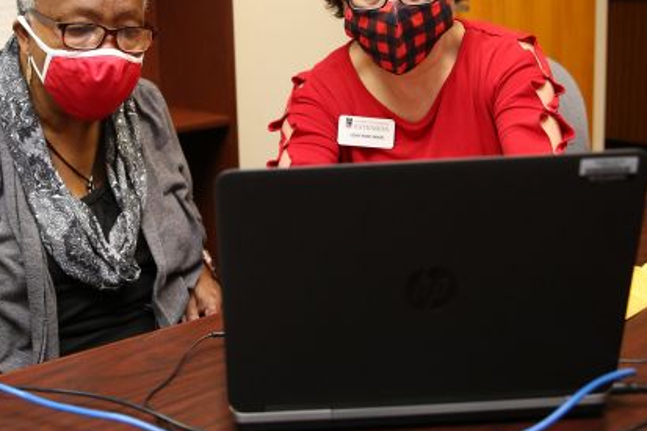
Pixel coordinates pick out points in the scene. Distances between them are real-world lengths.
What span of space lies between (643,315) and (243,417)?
1.78 feet

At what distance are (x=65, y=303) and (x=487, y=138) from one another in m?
0.79

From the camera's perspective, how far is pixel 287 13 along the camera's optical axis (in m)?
2.75

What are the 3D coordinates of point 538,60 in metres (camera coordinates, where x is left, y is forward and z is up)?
(-0.38, 1.63, 0.28)

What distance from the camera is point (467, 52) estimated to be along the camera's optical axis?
5.32 feet

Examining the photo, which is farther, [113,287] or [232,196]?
[113,287]

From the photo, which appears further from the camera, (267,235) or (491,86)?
(491,86)

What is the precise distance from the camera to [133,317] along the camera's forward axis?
1382 mm

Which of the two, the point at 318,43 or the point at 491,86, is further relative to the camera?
the point at 318,43

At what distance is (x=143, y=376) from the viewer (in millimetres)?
931

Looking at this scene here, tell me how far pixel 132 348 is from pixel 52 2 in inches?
23.2

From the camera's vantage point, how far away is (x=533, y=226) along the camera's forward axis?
752 mm

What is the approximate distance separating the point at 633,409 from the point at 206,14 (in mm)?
1679

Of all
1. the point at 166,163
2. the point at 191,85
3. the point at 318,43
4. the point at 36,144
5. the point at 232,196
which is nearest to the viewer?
the point at 232,196

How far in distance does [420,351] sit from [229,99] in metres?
1.56

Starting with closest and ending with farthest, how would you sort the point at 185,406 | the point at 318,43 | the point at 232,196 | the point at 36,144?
the point at 232,196, the point at 185,406, the point at 36,144, the point at 318,43

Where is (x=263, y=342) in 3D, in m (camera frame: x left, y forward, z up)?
(0.05, 0.76, -0.11)

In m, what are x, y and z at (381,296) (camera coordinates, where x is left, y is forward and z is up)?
(-0.05, 0.75, -0.07)

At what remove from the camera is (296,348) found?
769 mm

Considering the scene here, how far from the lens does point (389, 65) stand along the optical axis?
5.12 ft

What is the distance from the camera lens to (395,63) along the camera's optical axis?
155cm

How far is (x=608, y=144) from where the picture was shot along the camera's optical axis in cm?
581

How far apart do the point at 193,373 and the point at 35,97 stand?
61 centimetres
